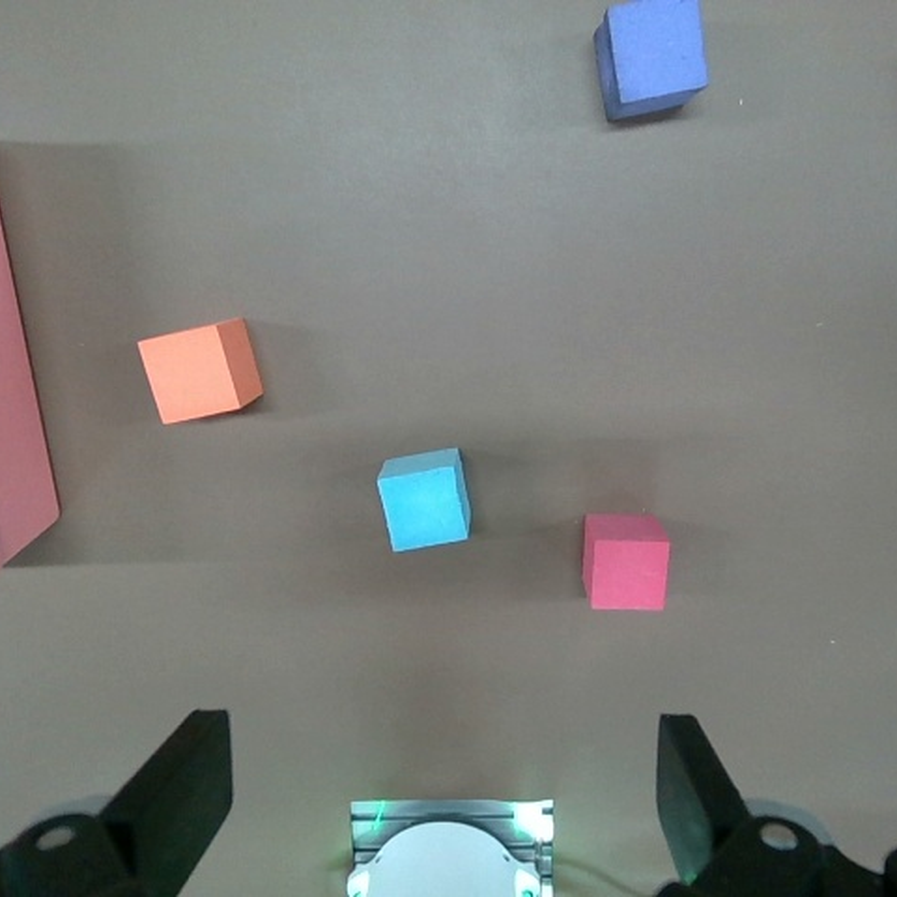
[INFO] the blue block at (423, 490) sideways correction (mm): 43 left
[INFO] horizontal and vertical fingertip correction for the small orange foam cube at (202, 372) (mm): 199 left / 91 up
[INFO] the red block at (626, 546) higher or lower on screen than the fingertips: higher
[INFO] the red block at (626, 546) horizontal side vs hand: right
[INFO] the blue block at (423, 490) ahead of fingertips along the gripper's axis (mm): 382
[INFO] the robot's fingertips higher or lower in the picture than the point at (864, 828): higher
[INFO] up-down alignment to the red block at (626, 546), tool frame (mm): 42 down
